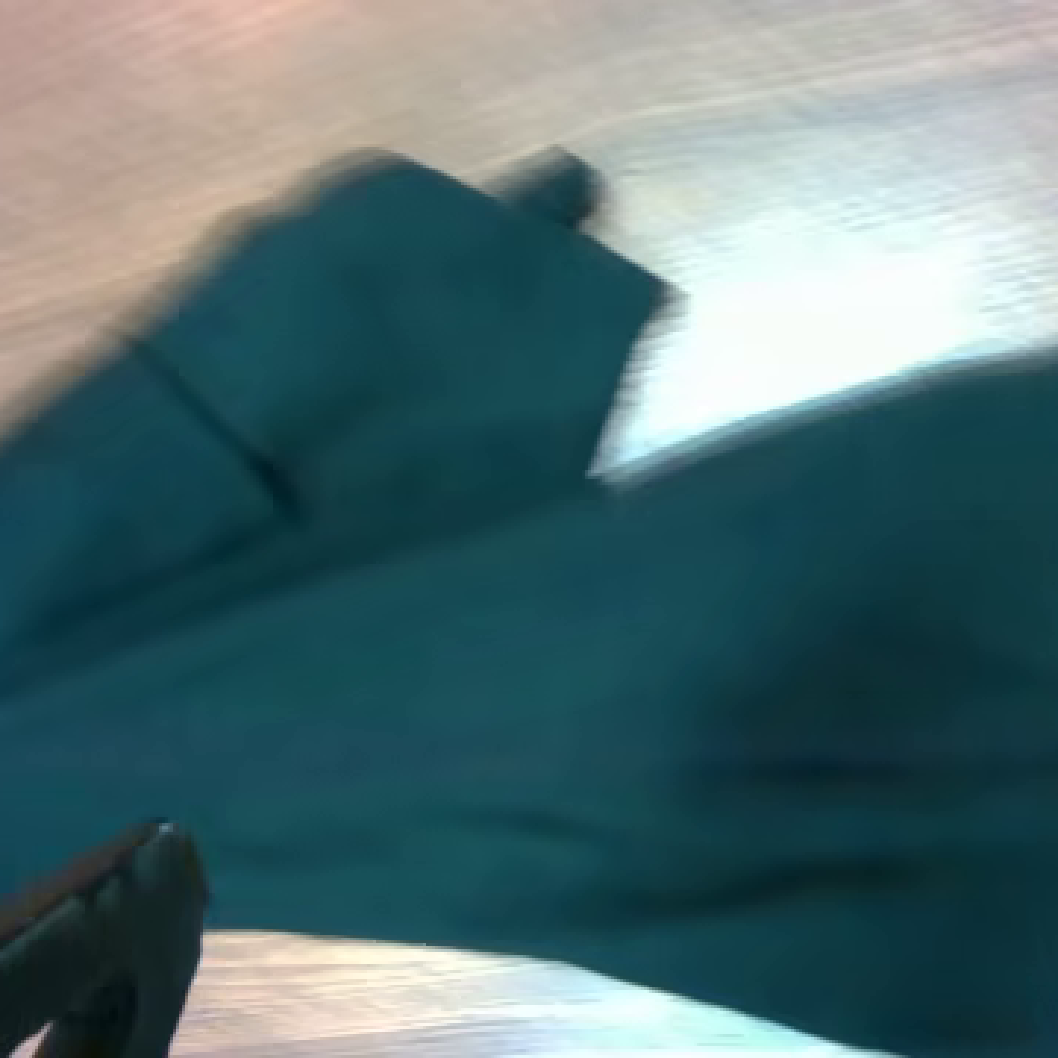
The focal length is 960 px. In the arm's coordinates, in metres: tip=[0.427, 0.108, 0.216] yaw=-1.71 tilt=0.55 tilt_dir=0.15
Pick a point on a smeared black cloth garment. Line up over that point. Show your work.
Smeared black cloth garment: at (712, 730)
Going straight down, the gripper lands at: (763, 696)
Error right in the image ~ -0.018 m
Error up in the image ~ -0.012 m
Image right, in the arm's axes = (cos(yaw), sin(yaw)) = (cos(-1.71), sin(-1.71)) = (-0.139, -0.990)
Image up, in the arm's axes = (-sin(yaw), cos(yaw)) = (0.990, -0.139)
Move = error right * image right + error up * image up = -0.018 * (-0.139, -0.990) + (-0.012) * (0.990, -0.139) = (-0.009, 0.019) m
New position = tip + move = (0.427, 0.108) + (-0.009, 0.019) = (0.418, 0.127) m
Length of the move = sqrt((-0.009)**2 + 0.019**2) = 0.021 m
Lined up already (within 0.02 m)? 0.021 >= 0.02, so no
